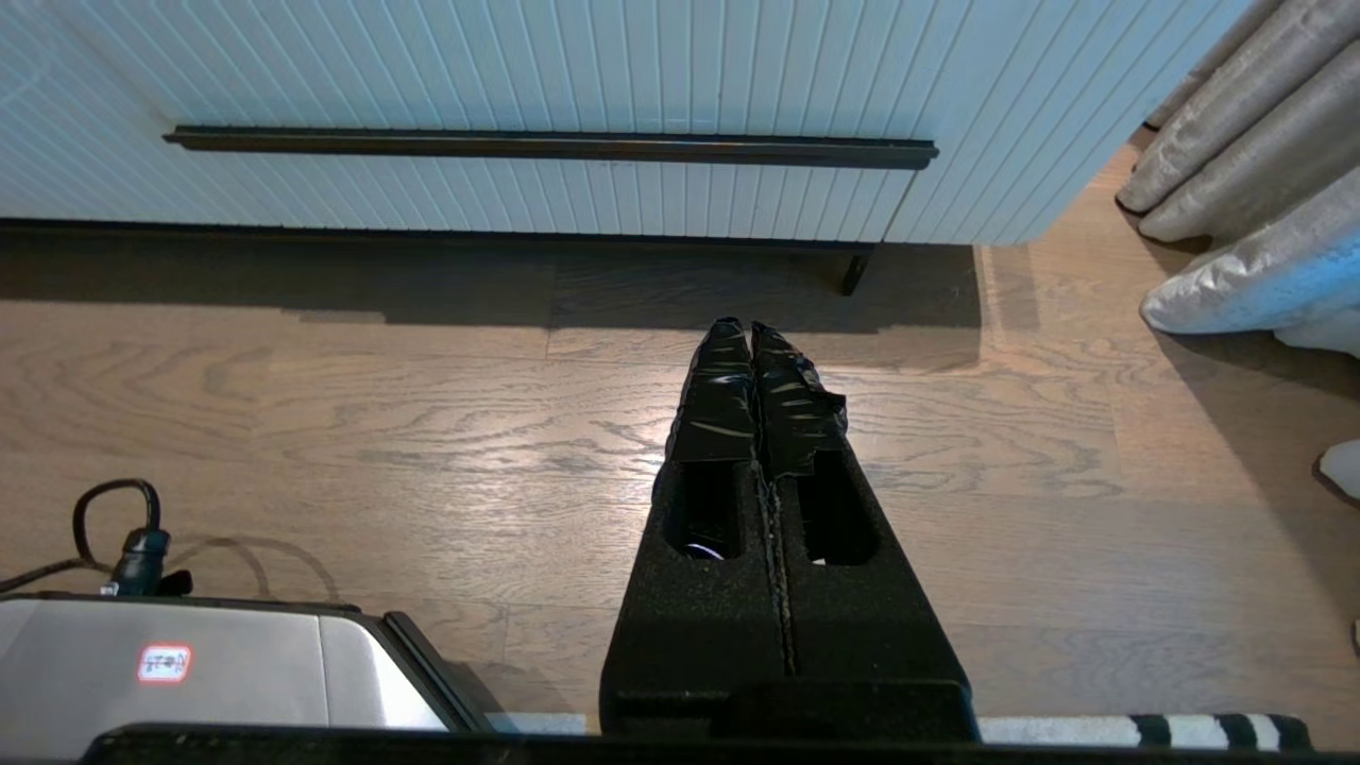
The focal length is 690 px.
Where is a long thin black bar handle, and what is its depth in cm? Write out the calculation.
Location: (553, 147)
Opposite edges: (163, 135), (936, 155)
Size in the image = sqrt((936 - 163)**2 + (155 - 135)**2) = 773 px
Physical size ~ 59.1 cm
Distance = focal length * physical size / size in the image = 690 * 59.1 / 773 = 52.8 cm
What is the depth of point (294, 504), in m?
0.70
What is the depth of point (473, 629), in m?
0.66
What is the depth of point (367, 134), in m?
0.52
